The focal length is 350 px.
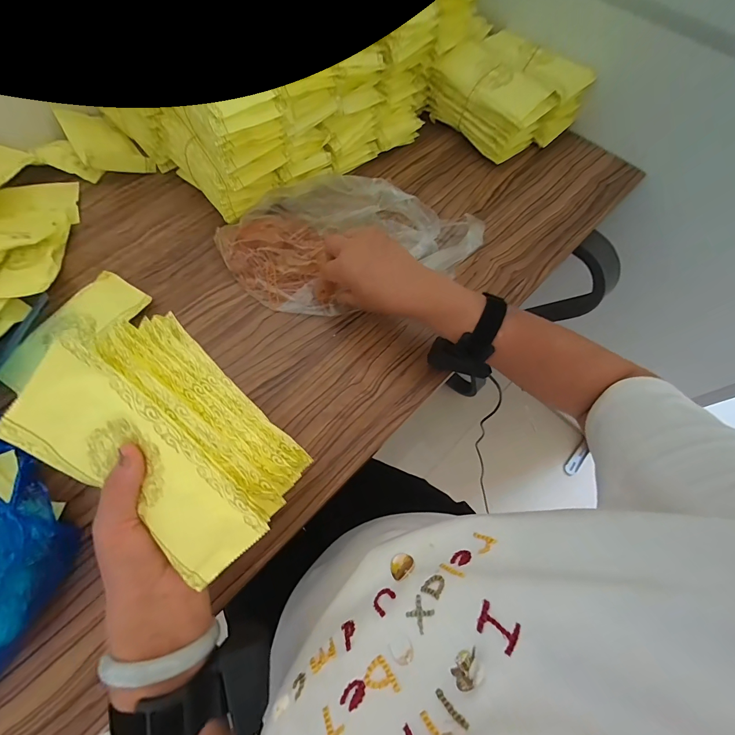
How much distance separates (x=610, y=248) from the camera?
552 millimetres

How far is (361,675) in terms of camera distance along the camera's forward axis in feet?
0.705

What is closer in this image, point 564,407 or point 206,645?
point 206,645

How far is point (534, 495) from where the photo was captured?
0.629m

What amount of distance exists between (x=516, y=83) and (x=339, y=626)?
70.1cm

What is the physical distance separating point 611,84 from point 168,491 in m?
0.867

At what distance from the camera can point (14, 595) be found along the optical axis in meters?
0.280

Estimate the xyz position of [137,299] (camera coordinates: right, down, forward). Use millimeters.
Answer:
(-296, -87, 449)

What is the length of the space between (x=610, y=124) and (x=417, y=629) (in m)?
0.801

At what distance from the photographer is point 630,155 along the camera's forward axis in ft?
1.862

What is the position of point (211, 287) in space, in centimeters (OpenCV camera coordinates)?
(-20.8, -10.7, 46.7)

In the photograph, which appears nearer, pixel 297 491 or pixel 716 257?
pixel 297 491

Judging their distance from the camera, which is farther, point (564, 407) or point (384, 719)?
point (564, 407)

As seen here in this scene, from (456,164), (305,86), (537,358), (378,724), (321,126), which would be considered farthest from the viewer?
(456,164)

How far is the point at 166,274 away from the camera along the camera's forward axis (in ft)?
1.560

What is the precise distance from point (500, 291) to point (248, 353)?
341 millimetres

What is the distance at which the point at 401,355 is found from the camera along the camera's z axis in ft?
1.427

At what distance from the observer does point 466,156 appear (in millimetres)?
579

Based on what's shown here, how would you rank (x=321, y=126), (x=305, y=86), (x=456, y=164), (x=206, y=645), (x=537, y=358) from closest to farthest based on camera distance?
(x=206, y=645)
(x=537, y=358)
(x=305, y=86)
(x=321, y=126)
(x=456, y=164)

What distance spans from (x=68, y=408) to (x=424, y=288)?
0.961 ft

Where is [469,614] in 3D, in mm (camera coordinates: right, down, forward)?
(62, 149, 211)

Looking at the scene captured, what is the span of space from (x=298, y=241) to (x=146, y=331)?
26.2 cm

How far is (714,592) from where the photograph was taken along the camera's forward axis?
155 mm
